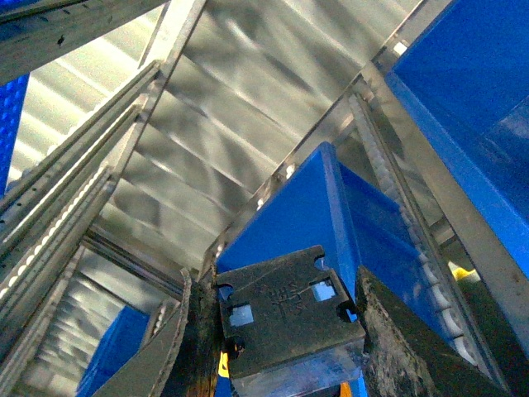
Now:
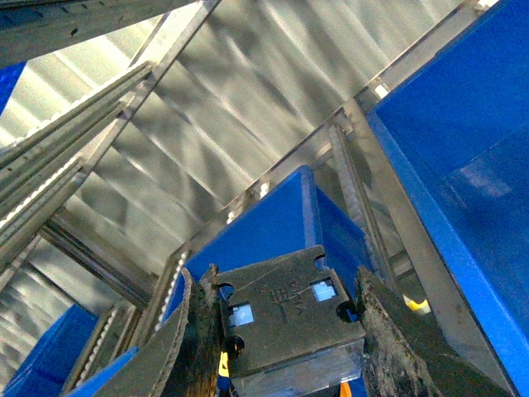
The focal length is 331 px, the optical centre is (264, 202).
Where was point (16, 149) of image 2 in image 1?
[38, 168]
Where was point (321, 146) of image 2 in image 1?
[344, 119]
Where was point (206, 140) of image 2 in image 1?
[224, 130]
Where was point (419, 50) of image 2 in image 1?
out of view
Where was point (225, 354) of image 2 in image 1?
moved
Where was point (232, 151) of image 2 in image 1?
[252, 138]
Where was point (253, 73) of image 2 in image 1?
[261, 54]
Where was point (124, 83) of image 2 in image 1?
[134, 85]
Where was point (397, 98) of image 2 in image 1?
[417, 53]
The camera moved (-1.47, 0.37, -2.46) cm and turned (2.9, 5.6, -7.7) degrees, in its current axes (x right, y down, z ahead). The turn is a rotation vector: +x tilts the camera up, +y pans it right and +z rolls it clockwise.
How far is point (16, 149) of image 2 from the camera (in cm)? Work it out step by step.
In image 1: (38, 168)
Lens distortion: small
Without the rotation = (38, 168) rotated by (-2.9, -5.6, 7.7) degrees = (-5, 149)
Parallax in x = -5 - 16 = -21 px
Pixels from centre = -5 - 264 = -269 px
Depth = (focal length * move right - pixels from centre * move ahead) / parallax = (331 * (-1.47) - (-269) * (-2.46)) / (-21) = (-486.57 - 661.74) / (-21) = -1148.31 / (-21) = 54.7 cm
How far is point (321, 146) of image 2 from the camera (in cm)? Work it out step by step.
In image 1: (344, 119)
Lens distortion: small
Without the rotation = (344, 119) rotated by (-2.9, -5.6, 7.7) degrees = (319, 147)
Parallax in x = 319 - 321 = -2 px, too small to triangulate
Depth: about 117.5 cm
